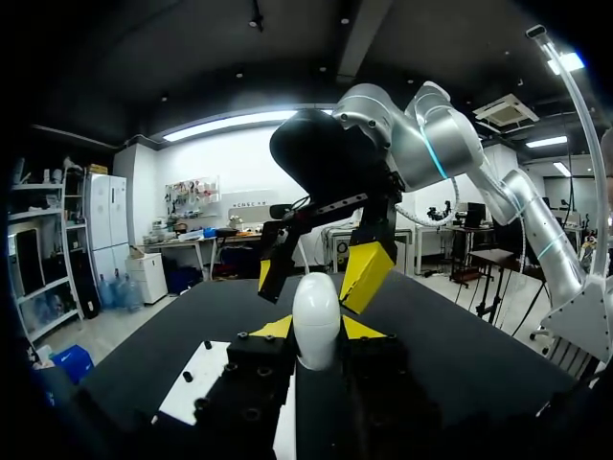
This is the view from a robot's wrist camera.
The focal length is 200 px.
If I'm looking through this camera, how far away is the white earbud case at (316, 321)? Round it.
0.1m
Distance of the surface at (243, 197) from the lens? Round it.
2.9m
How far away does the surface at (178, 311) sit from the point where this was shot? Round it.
0.4m
